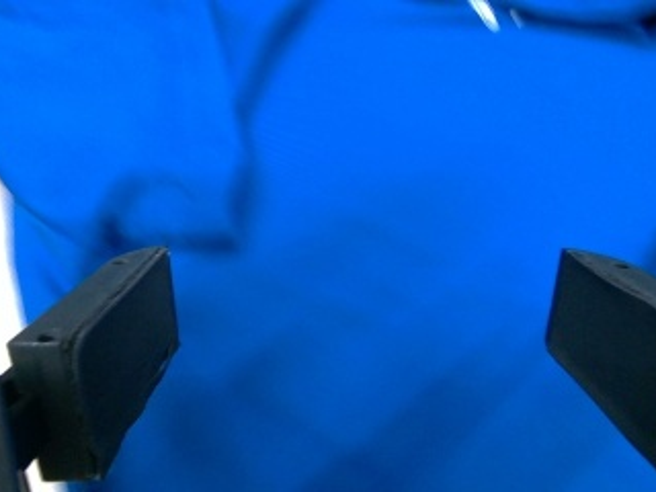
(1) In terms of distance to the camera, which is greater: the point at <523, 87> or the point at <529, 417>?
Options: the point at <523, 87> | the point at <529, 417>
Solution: the point at <523, 87>
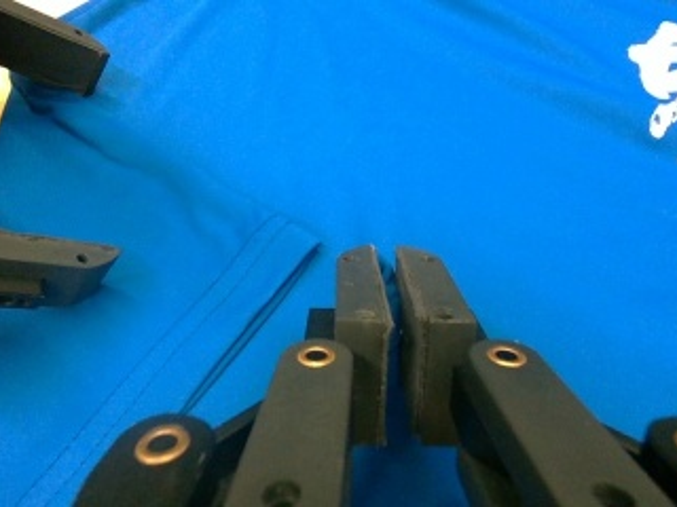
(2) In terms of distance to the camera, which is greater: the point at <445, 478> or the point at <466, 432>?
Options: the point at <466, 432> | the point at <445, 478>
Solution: the point at <445, 478>
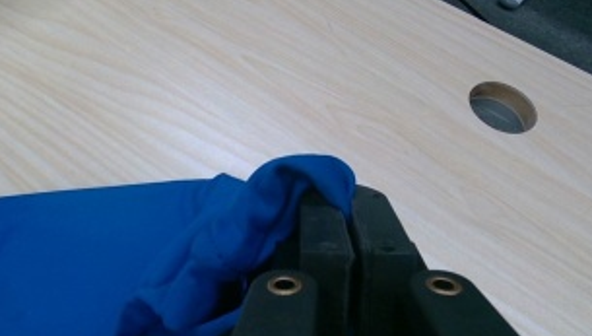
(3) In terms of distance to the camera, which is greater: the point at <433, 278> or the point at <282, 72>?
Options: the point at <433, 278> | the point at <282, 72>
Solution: the point at <282, 72>
